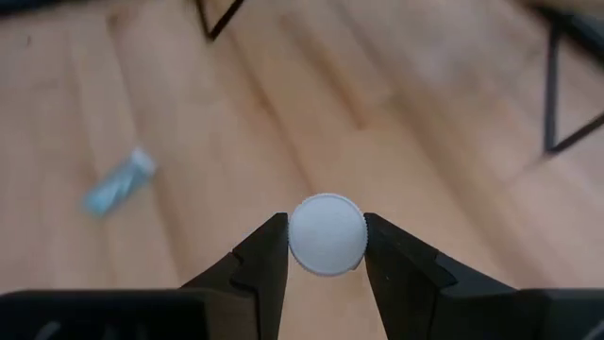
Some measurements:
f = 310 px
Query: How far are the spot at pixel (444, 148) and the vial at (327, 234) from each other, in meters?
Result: My estimate is 0.26 m.
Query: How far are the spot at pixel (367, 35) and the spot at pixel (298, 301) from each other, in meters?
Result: My estimate is 0.32 m.
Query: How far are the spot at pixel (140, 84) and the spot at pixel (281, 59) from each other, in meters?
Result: My estimate is 0.16 m.
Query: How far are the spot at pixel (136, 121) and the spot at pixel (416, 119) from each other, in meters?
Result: My estimate is 0.30 m.
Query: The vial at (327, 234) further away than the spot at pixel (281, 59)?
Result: nope
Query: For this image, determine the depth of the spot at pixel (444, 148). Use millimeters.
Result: That's 311 mm.
